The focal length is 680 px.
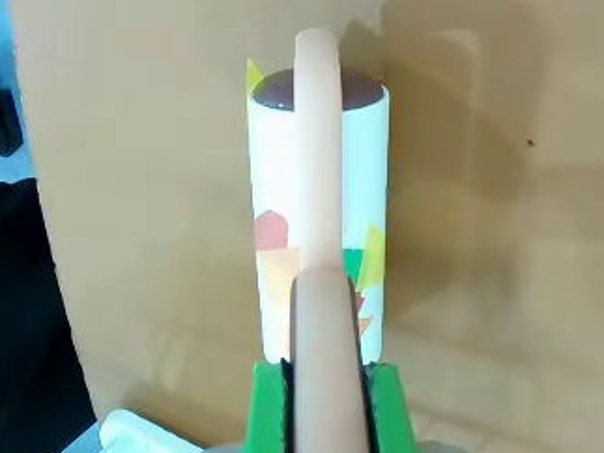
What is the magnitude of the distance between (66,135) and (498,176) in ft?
0.751

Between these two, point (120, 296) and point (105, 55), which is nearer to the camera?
point (105, 55)

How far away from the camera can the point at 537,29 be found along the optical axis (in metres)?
0.185

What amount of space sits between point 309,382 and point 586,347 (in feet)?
0.430

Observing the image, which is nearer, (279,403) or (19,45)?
(279,403)

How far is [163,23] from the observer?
0.269 m

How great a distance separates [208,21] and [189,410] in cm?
22.5

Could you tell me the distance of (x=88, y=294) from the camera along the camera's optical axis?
0.391 m

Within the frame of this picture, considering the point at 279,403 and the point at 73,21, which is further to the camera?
the point at 73,21

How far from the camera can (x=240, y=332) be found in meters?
0.320

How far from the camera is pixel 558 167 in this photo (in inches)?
7.82

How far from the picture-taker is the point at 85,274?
0.384 meters

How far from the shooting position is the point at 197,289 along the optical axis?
12.85 inches

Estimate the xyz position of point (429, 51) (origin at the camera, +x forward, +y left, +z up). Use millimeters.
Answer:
(208, -40, 56)

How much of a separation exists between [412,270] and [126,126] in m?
0.151

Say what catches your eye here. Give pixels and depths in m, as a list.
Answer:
- drum (318, 199): 0.164 m
- handle (331, 377): 0.130 m

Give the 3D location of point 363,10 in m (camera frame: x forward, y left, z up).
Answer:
(0.215, -0.020, 0.071)

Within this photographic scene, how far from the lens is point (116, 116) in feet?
1.017
